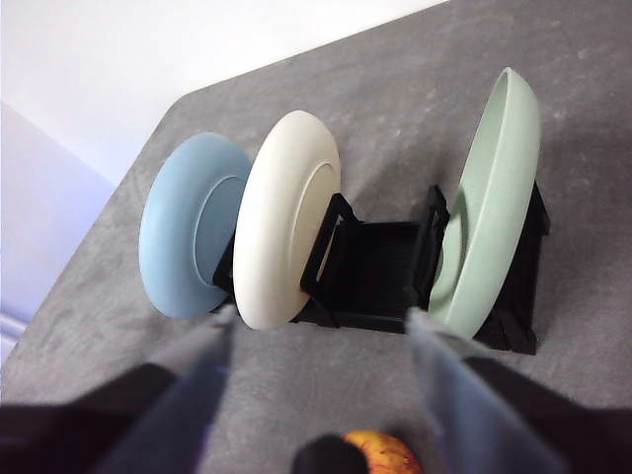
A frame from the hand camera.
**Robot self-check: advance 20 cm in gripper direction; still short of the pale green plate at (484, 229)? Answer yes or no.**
No.

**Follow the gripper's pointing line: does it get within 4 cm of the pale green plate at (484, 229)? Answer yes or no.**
No.

